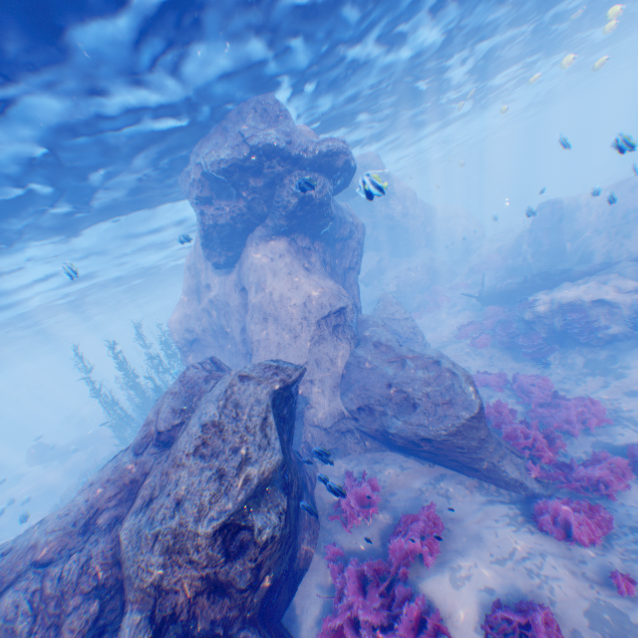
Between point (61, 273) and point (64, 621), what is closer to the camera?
point (64, 621)

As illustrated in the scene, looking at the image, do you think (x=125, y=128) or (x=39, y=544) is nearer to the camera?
(x=39, y=544)

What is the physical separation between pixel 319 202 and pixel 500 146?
84.7 metres

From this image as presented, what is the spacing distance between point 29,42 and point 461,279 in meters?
28.2

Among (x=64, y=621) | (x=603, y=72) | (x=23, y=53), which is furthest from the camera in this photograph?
(x=603, y=72)

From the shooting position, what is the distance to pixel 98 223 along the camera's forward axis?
15.0 m

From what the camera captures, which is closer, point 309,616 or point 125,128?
point 309,616

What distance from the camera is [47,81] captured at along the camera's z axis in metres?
7.03

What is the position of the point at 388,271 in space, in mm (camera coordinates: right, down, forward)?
(5789, -3957, 26656)

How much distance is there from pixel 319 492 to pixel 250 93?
41.4 feet

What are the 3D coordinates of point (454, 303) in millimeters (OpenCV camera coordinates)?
(10196, -1166, 24078)

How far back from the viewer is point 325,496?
7.96m

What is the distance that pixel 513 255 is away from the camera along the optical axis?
76.8ft

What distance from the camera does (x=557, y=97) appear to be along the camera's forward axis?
4362cm

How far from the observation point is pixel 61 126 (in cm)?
840

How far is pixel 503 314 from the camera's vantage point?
58.5 feet

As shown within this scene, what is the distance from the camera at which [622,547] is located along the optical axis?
562 centimetres

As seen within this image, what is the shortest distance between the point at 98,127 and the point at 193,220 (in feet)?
40.6

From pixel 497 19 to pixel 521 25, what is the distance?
312 centimetres

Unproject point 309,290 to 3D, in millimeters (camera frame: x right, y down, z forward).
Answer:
(-332, -996, 11180)

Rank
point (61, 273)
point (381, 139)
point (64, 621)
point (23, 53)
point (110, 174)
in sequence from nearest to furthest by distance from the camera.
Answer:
point (64, 621) < point (23, 53) < point (110, 174) < point (61, 273) < point (381, 139)

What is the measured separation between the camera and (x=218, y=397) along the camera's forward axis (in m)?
5.92

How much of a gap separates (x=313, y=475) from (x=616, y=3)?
1226 inches
